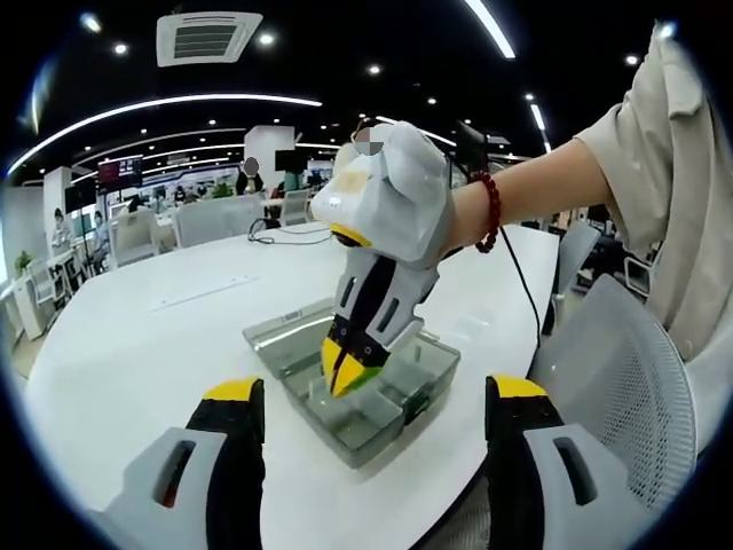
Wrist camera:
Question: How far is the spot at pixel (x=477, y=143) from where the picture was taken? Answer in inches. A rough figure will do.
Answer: 72 inches

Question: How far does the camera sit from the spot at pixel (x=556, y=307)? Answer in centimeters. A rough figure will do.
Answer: 92 centimeters

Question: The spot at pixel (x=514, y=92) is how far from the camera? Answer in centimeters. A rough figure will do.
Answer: 279 centimeters

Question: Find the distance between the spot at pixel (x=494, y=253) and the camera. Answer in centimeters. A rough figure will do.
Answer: 81 centimeters

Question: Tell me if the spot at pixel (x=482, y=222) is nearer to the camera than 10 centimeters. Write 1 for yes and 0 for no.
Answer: 0

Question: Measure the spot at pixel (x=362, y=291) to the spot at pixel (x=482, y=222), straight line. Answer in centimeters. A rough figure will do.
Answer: 11 centimeters

